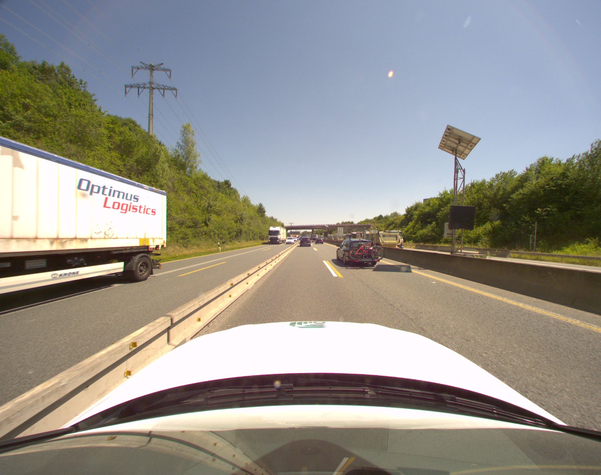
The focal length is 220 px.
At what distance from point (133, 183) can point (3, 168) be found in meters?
3.26

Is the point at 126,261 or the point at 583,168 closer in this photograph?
the point at 126,261

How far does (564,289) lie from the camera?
526cm

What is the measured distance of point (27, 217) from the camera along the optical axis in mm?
4627

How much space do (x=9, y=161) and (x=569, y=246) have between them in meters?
39.3

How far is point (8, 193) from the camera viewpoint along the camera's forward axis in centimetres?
435

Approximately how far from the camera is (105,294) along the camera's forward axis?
20.2 feet

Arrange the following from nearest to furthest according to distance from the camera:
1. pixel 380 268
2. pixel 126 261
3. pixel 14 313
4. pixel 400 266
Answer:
1. pixel 14 313
2. pixel 126 261
3. pixel 380 268
4. pixel 400 266

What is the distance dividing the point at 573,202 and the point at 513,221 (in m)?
7.31

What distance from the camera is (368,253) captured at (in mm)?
10962

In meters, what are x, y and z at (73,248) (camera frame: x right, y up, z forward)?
(-5.72, -0.29, 5.57)

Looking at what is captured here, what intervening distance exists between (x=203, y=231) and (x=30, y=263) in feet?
80.5

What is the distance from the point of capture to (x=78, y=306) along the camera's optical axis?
5.09 m

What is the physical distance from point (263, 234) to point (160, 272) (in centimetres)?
5444

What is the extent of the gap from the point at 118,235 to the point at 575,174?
44.5m

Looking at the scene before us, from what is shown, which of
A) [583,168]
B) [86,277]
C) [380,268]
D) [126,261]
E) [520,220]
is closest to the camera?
[86,277]

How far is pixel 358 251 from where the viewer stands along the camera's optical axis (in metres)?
10.6

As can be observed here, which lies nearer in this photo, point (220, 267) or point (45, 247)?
point (45, 247)

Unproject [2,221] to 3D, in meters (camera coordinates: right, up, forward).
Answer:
(-5.71, 0.27, 4.26)

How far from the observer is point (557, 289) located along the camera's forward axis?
5342mm

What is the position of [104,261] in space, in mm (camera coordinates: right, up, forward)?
(-6280, -790, 7059)

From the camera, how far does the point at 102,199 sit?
250 inches

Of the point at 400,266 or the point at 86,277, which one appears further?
the point at 400,266
